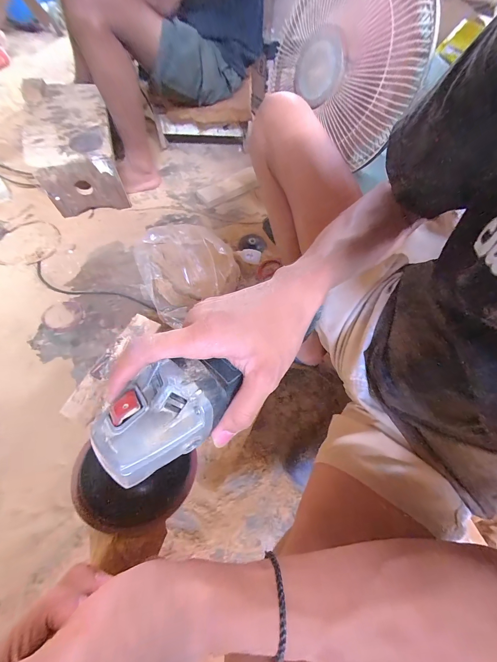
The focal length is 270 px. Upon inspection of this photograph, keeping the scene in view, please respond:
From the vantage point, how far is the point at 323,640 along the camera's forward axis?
161 millimetres

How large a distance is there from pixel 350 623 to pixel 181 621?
0.348ft

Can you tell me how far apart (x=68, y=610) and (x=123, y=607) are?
0.032 meters

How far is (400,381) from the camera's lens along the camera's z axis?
1.154ft

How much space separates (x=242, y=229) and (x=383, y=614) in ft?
3.069

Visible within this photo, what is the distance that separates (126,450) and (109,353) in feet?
1.384

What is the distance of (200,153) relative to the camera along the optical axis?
3.471 feet

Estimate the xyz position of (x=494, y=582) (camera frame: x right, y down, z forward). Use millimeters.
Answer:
(169, 174, 185)

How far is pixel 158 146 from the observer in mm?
1034

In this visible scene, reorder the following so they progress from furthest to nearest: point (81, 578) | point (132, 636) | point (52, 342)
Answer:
1. point (52, 342)
2. point (81, 578)
3. point (132, 636)

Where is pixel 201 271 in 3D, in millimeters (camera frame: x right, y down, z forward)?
(-140, -175, 792)

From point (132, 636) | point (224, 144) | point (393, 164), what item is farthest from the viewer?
point (224, 144)

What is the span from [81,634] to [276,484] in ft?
1.834

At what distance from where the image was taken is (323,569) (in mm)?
194

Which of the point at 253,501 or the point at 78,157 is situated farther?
the point at 78,157

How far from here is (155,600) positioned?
140mm

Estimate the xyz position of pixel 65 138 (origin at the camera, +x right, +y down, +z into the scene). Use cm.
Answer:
(-53.1, -55.8, 77.9)

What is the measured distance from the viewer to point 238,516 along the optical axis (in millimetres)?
584

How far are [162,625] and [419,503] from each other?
0.960 feet

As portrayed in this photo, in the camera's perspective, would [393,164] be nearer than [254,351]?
No

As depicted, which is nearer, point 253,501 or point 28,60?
point 253,501

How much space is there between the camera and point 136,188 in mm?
962

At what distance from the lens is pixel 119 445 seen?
0.576ft
